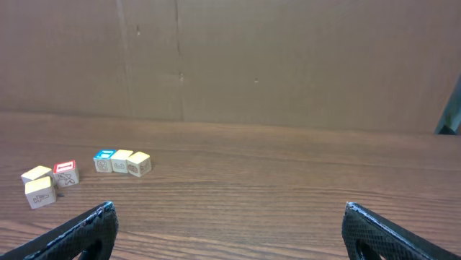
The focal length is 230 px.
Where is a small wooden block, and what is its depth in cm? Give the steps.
Location: (40, 193)
Edges: (36, 180), (44, 204)
Span in pixels = √((44 − 36)² + (204 − 180)²) = 25 px
Real span ≈ 3.9 cm
Depth = focal length × real span ÷ span in pixels = 230 × 3.9 ÷ 25 = 35.9 cm
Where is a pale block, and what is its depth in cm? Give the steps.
Location: (66, 175)
Edges: (63, 163), (69, 186)
Span in pixels = √((69 − 63)² + (186 − 163)²) = 24 px
Real span ≈ 4.0 cm
Depth = focal length × real span ÷ span in pixels = 230 × 4.0 ÷ 24 = 38.3 cm
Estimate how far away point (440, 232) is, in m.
0.316
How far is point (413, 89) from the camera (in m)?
0.564
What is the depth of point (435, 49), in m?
0.522
